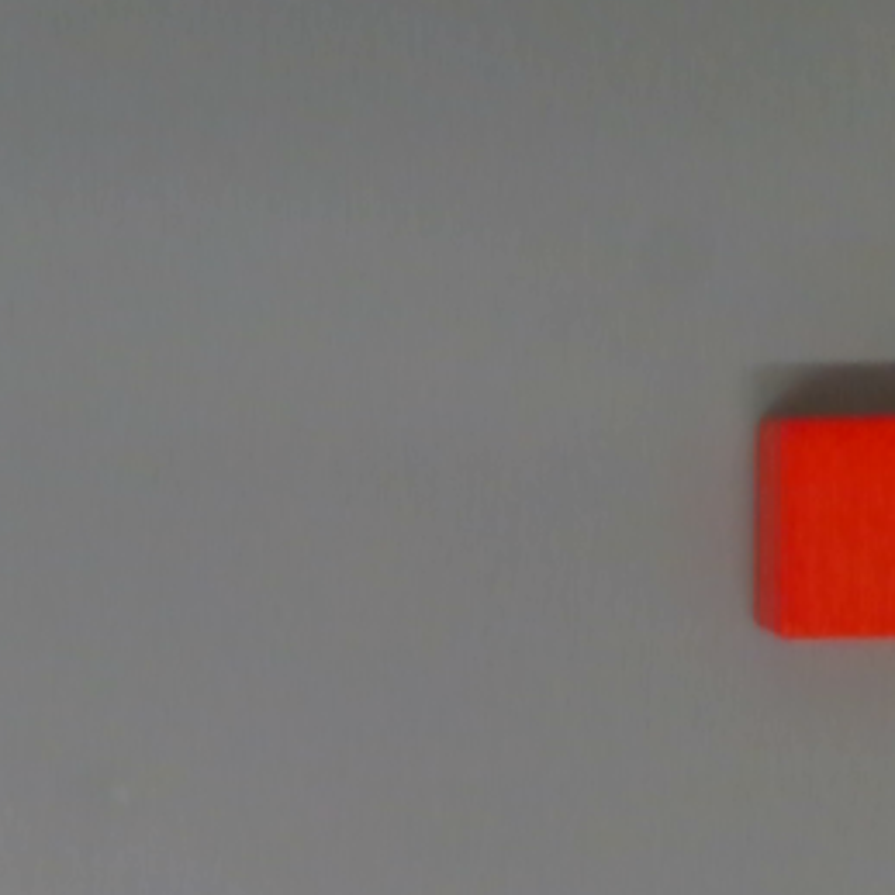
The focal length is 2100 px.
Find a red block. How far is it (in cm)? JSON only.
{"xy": [875, 509], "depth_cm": 42.1}
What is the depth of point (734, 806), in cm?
44.3
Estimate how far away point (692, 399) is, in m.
0.441
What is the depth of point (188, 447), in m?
0.437
